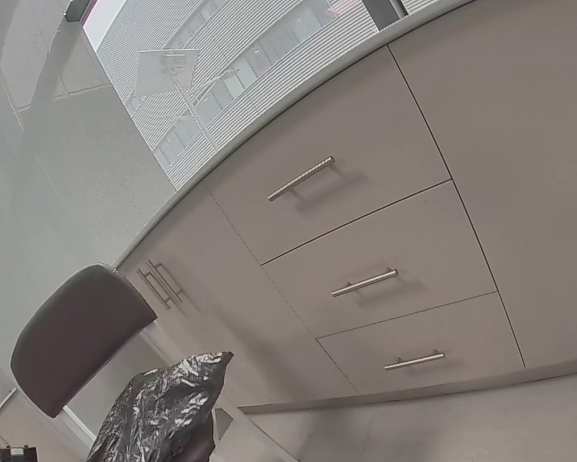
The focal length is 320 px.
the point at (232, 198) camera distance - 69 centimetres
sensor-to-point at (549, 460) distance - 37 centimetres
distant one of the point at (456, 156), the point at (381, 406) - the point at (381, 406)
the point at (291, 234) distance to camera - 66 centimetres
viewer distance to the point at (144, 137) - 159 centimetres
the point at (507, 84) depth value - 36 centimetres
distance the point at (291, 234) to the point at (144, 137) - 126 centimetres
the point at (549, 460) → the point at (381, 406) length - 53 centimetres
